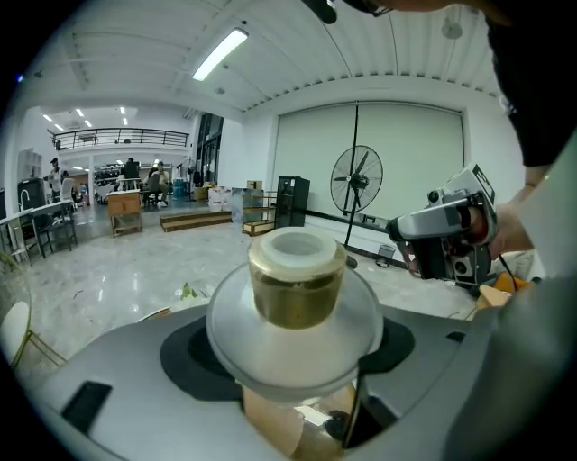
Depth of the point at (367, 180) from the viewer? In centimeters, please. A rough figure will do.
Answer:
138 centimeters.
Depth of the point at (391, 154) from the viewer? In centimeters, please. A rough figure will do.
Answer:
165 centimeters.
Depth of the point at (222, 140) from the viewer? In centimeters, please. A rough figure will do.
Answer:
372 centimeters.
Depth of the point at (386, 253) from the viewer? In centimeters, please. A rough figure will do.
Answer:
168 centimeters.
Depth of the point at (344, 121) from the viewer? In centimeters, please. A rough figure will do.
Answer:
192 centimeters.
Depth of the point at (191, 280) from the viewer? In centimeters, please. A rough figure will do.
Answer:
106 centimeters.
